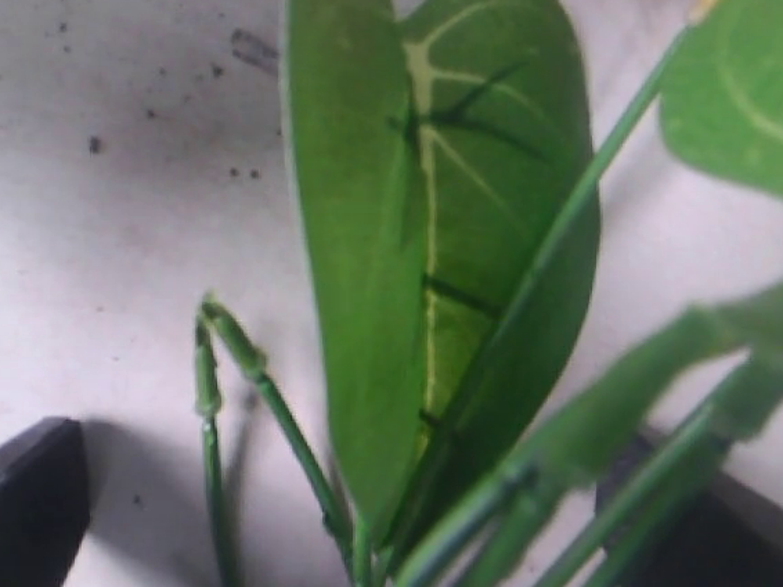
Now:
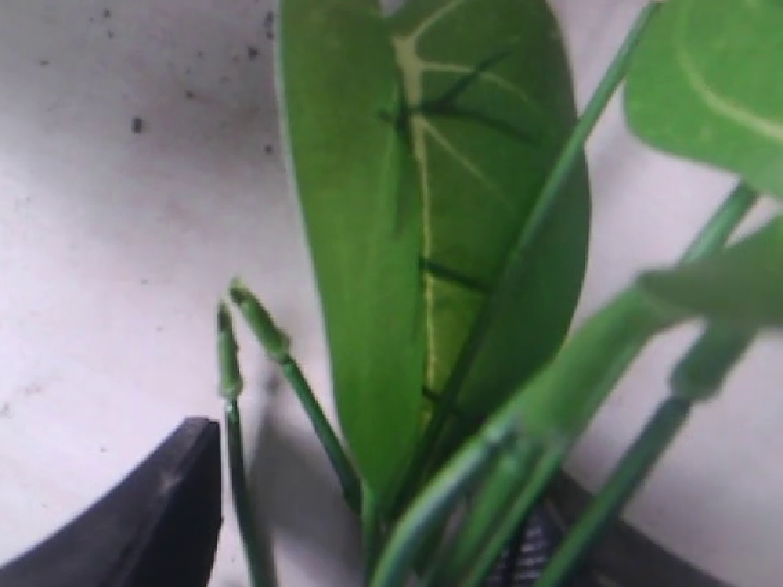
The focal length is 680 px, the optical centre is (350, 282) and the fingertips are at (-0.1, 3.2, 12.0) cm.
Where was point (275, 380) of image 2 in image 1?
[253, 397]
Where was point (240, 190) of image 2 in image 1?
[204, 211]
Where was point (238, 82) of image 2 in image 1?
[202, 101]
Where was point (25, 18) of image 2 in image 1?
out of view
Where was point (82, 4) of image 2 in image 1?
[37, 16]
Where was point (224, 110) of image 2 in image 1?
[188, 128]
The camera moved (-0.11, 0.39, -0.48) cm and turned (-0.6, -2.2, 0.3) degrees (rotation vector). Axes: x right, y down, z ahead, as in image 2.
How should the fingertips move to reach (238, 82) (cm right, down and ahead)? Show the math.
Match in image 1: (202, 101)
Lens distortion: small
Without the rotation = (202, 101) rotated by (0.6, 2.2, -0.3) degrees = (228, 95)
Disparity in y = 95 - 82 = 13 px
Pixels from centre = 95 - 282 = -187 px
Depth = (focal length × move down - pixels from centre × move ahead) / disparity = (680 × 0.39 - (-187) × (-0.48)) / 13 = (265.2 - 89.76) / 13 = 175.44 / 13 = 13.5 cm
Right of the camera = (x - centre x) × depth / focal length = (238 - 350) × 13.5 / 680 = -2.2 cm
Down from the camera = (y - centre y) × depth / focal length = (82 - 282) × 13.5 / 680 = -4.0 cm
From the fingertips = (right, down, depth) - fingertips = (-2.2, -4.0, 13.5) - (-0.1, 3.2, 12.0) = (-2.1, -7.2, 1.5) cm
Between the fingers? no
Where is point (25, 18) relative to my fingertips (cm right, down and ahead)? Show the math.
Match in image 1: out of view, so can't triangulate
Depth by eye ≈ 12.6 cm
Right of the camera = (x - centre x) × depth / focal length = (25 - 350) × 12.6 / 680 = -6.0 cm
Down from the camera = (y - centre y) × depth / focal length = (18 - 282) × 12.6 / 680 = -4.9 cm
From the fingertips = (right, down, depth) - fingertips = (-6.0, -4.9, 12.6) - (-0.1, 3.2, 12.0) = (-5.9, -8.1, 0.6) cm
Between the fingers? no
